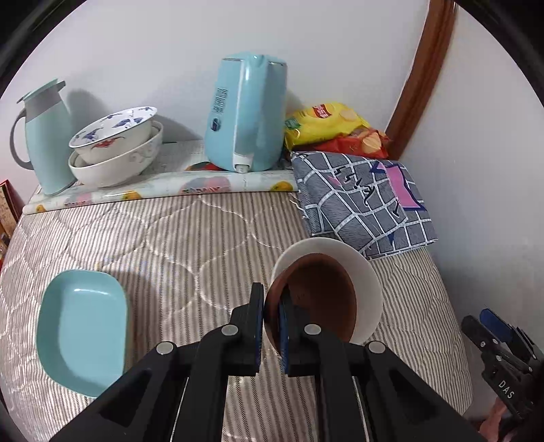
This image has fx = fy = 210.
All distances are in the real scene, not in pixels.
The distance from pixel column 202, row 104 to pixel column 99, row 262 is 361 mm.
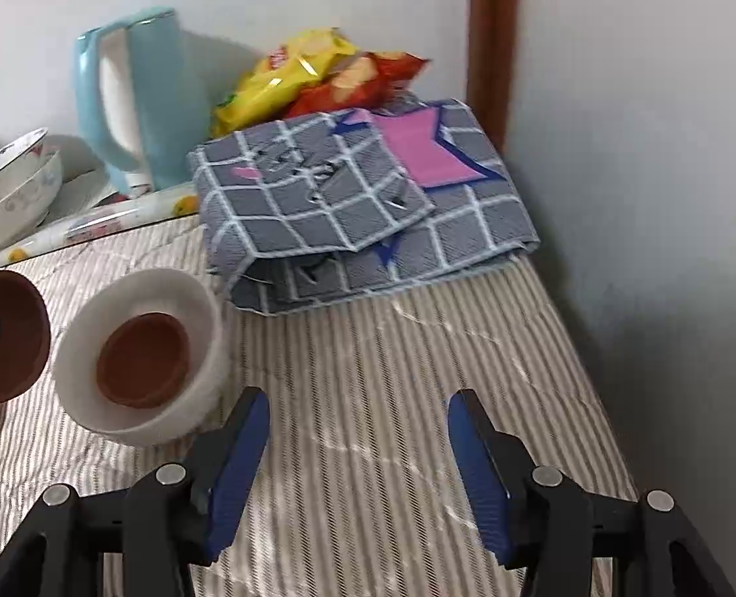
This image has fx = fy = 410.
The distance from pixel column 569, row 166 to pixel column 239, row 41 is 435 mm.
